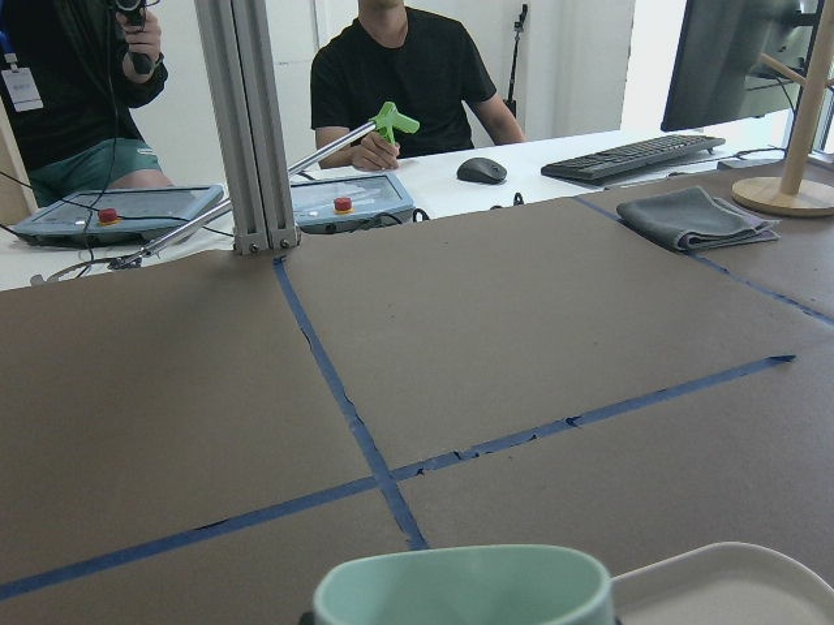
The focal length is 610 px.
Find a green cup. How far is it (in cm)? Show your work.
Position in the image: (497, 585)
Endpoints: (319, 585), (610, 585)
Apparent size = 610 - 319 = 291 px
True size: about 8.0 cm
Distance = focal length * true size / apparent size = 610 * 8.0 / 291 = 16.8 cm
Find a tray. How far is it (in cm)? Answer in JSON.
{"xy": [722, 582], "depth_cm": 27.9}
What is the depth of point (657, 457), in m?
0.361
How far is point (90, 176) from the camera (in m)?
1.386
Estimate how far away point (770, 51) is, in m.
1.036
